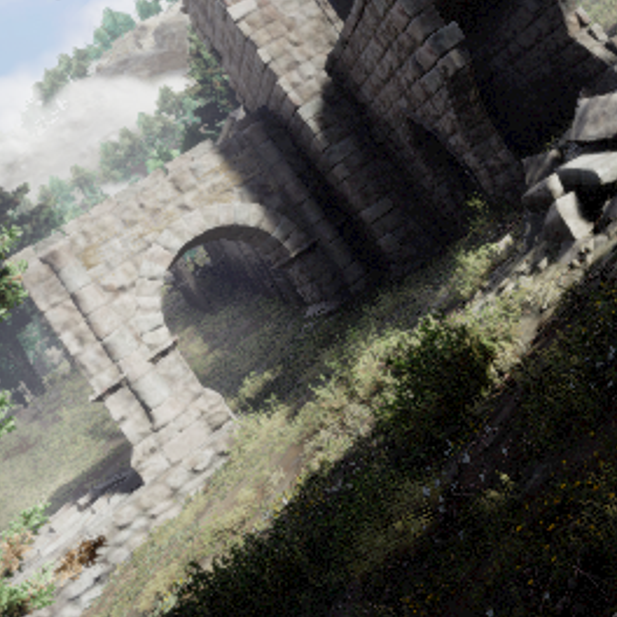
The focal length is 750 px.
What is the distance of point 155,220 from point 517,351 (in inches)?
522

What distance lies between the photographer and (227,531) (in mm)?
13314

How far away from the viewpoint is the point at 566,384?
573 cm

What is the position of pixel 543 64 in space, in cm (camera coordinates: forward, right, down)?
(1506, 509, -524)

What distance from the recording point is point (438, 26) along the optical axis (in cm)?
1186

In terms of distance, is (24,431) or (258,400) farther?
(24,431)

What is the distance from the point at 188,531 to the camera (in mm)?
15086

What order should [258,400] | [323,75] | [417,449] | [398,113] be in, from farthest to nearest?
[258,400]
[323,75]
[398,113]
[417,449]

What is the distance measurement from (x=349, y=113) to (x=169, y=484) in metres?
9.16

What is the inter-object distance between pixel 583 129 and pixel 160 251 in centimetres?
1216

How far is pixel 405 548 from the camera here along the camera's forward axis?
6.33 metres

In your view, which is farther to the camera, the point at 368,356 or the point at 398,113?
the point at 398,113

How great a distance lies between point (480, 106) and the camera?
1269cm

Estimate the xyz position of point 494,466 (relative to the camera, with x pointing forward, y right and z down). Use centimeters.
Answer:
(622, 150, 120)

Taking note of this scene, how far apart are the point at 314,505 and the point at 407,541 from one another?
3823 millimetres

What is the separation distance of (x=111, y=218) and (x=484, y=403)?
13913mm

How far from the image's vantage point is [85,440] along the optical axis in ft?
98.7

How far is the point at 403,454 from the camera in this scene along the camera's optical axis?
897cm

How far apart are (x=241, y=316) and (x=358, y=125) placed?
18.0 meters

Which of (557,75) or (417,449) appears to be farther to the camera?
(557,75)

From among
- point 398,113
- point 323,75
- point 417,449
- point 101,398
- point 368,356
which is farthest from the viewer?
point 101,398

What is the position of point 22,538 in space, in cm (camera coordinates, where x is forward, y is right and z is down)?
(781, -251, 194)

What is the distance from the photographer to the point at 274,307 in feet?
103
